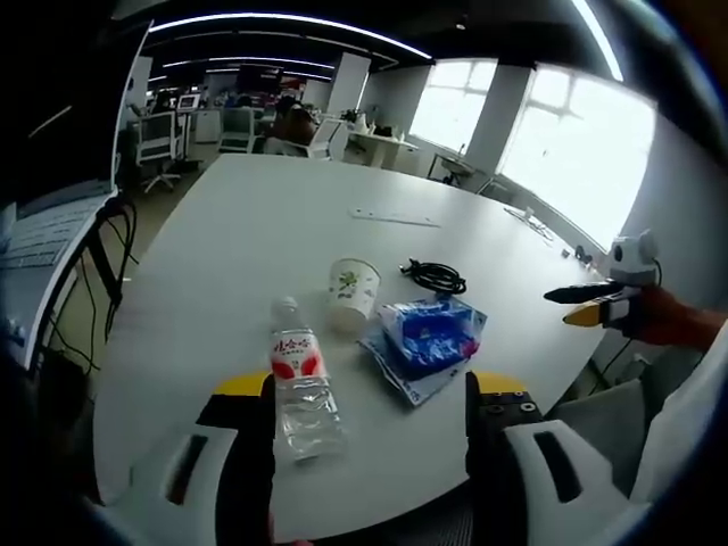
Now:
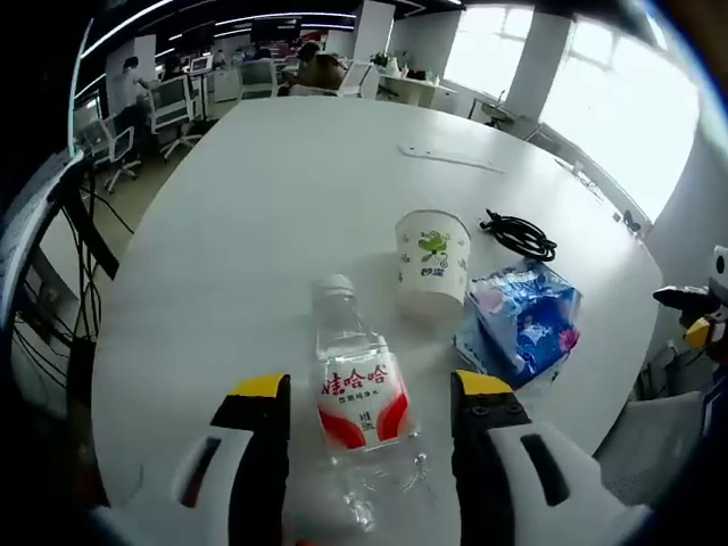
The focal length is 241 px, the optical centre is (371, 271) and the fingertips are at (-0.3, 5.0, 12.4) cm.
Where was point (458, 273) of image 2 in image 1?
[364, 297]
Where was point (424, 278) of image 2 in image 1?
[340, 299]
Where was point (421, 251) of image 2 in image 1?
[340, 284]
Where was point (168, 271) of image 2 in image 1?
[169, 290]
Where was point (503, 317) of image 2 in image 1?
[396, 325]
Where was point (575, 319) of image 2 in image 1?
[475, 333]
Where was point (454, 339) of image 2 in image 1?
[360, 339]
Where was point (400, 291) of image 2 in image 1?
[327, 310]
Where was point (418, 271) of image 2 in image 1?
[336, 296]
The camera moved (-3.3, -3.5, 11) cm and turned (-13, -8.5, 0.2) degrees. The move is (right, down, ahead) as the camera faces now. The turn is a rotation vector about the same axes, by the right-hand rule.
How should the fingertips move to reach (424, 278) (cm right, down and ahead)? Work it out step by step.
In image 1: (340, 299)
Lens distortion: small
Without the rotation = (340, 299) rotated by (13, 8.5, -0.2) degrees = (376, 244)
Parallax in x = 376 - 424 = -48 px
Pixels from centre = 376 - 371 = 5 px
Depth = (focal length * move right - pixels from centre * move ahead) / parallax = (241 * (-3.3) - 5 * 11) / (-48) = (-795.3 - 55) / (-48) = -850.3 / (-48) = 17.7 cm
Right of the camera = (x - centre x) * depth / focal length = (424 - 371) * 17.7 / 241 = 3.9 cm
Down from the camera = (y - centre y) * depth / focal length = (278 - 271) * 17.7 / 241 = 0.5 cm
From the fingertips = (right, down, depth) - fingertips = (3.9, 0.5, 17.7) - (-0.3, 5.0, 12.4) = (4.2, -4.5, 5.3) cm
Between the fingers? no
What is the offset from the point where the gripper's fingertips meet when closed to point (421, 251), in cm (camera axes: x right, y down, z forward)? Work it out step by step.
In image 1: (340, 284)
Lens distortion: small
Without the rotation = (340, 284) rotated by (13, 8.5, -0.2) degrees = (376, 229)
Parallax in x = 376 - 421 = -45 px
Pixels from centre = 376 - 371 = 5 px
Depth = (focal length * move right - pixels from centre * move ahead) / parallax = (241 * (-3.3) - 5 * 11) / (-45) = (-795.3 - 55) / (-45) = -850.3 / (-45) = 18.9 cm
Right of the camera = (x - centre x) * depth / focal length = (421 - 371) * 18.9 / 241 = 3.9 cm
Down from the camera = (y - centre y) * depth / focal length = (251 - 271) * 18.9 / 241 = -1.6 cm
From the fingertips = (right, down, depth) - fingertips = (3.9, -1.6, 18.9) - (-0.3, 5.0, 12.4) = (4.2, -6.6, 6.5) cm
Between the fingers? no
